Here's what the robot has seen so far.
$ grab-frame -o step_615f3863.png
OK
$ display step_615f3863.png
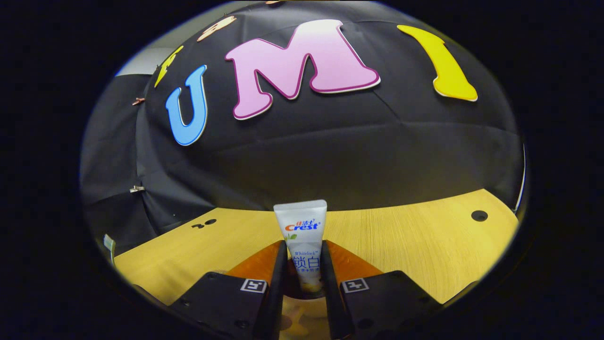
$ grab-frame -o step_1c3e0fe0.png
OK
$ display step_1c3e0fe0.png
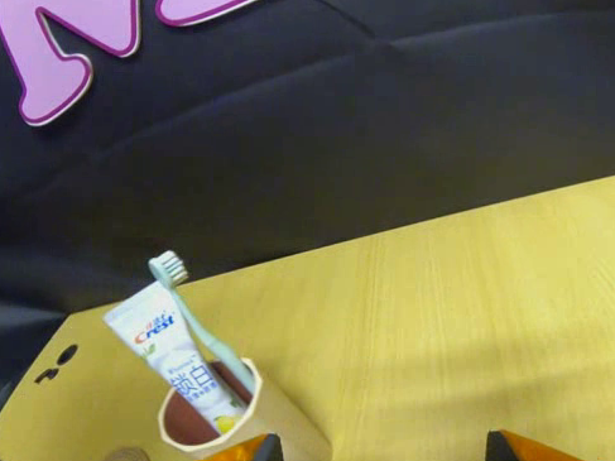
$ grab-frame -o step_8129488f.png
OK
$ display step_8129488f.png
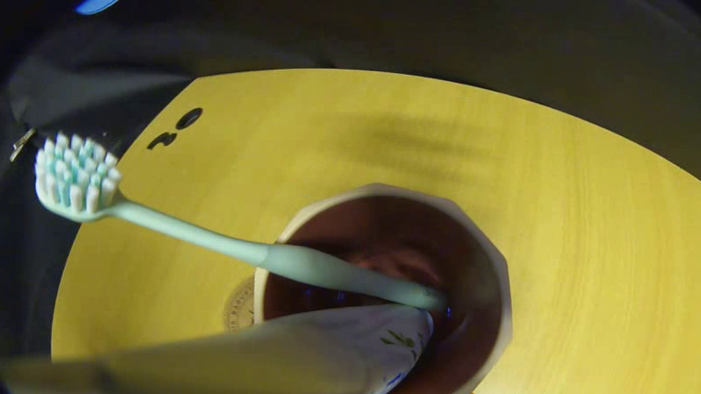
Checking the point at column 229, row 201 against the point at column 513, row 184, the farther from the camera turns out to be the point at column 229, row 201.
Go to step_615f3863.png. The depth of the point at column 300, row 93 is 29.4 cm.
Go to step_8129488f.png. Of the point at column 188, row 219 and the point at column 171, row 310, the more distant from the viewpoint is the point at column 188, row 219.
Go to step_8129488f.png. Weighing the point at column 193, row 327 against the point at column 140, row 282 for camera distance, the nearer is the point at column 193, row 327.
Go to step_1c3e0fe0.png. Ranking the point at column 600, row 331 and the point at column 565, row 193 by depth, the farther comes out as the point at column 565, row 193.
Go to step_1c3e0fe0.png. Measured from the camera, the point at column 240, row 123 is 39.5 cm away.
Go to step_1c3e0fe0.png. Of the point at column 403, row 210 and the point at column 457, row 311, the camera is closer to the point at column 457, row 311.
